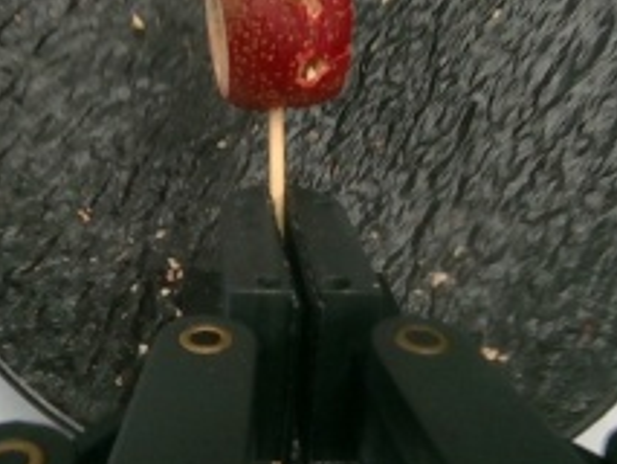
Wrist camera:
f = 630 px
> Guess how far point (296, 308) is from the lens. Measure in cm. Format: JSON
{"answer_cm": 8.1}
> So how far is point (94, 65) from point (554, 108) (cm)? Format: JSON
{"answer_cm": 13.0}
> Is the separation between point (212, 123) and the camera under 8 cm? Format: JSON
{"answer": false}
